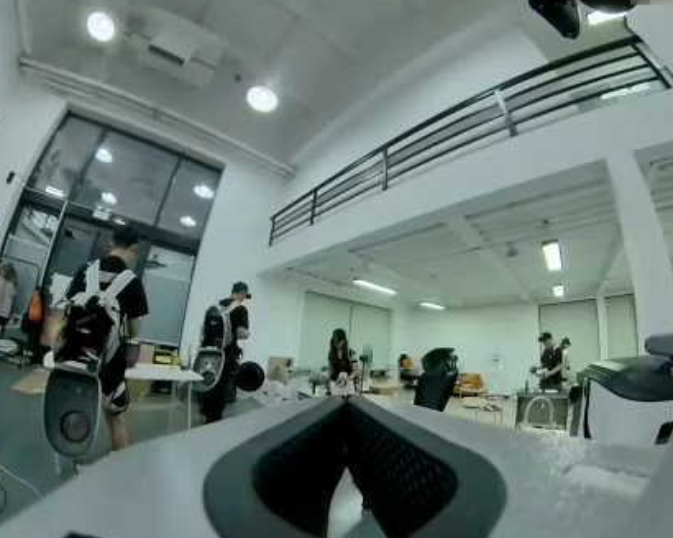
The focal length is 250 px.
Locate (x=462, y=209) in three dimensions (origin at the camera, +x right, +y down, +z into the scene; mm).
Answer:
(1192, -575, 2172)

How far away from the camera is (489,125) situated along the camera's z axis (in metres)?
2.138

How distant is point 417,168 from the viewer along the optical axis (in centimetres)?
282.0

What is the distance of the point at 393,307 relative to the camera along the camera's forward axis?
7448 millimetres

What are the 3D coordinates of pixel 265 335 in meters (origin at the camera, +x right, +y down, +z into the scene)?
(-1.538, 1.427, 5.153)

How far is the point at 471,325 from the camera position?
249.21 inches

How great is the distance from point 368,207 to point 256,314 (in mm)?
3463

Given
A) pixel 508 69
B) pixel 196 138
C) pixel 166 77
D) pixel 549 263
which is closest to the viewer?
pixel 508 69

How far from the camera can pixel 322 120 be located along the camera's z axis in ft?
14.856

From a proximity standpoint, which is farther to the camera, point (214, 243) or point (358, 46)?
point (214, 243)

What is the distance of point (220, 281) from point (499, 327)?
687.4cm

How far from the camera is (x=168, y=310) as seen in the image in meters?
4.272

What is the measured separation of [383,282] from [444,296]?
74.83 inches

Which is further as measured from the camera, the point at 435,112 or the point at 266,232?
the point at 266,232

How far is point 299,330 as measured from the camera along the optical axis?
5706mm

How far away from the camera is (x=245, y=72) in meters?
3.619

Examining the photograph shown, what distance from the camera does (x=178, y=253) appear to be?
457.0 centimetres

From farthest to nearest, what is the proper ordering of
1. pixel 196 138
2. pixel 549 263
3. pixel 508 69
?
pixel 196 138
pixel 549 263
pixel 508 69

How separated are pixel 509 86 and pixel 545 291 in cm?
491.2

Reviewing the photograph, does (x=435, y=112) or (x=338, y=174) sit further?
(x=338, y=174)

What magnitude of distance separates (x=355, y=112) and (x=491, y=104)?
2.631 meters

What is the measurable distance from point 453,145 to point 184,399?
3.755m

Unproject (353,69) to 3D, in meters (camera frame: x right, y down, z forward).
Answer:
(0.256, -3.294, 3.447)
